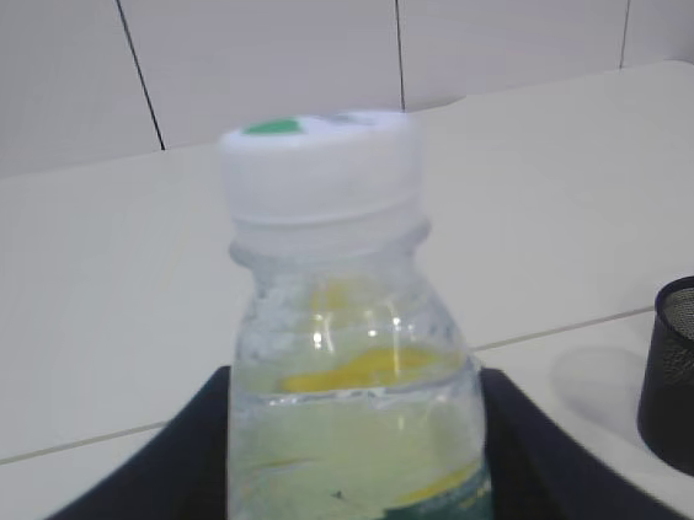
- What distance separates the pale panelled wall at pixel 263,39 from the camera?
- 35.9 in
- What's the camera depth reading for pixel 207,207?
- 31.3 in
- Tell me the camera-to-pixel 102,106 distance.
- 36.1 in
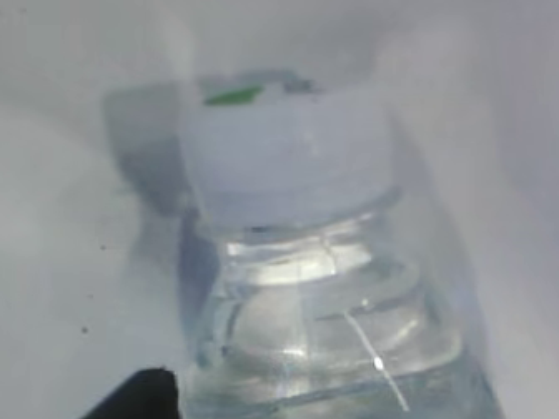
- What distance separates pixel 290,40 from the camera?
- 6.0 in
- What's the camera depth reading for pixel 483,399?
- 6.5 in
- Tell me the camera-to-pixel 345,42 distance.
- 6.0 in
